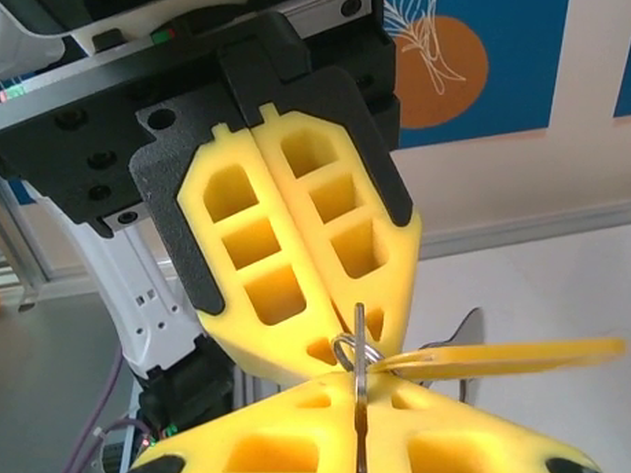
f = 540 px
Camera distance of pixel <237, 453>? Round it. Say it as you would aloud. Seven centimetres
Camera distance of pixel <146, 92>? Round it. Say it as you would aloud. Twelve centimetres
Camera distance of pixel <235, 418>? Round it. Say it as you would aloud. Eight centimetres
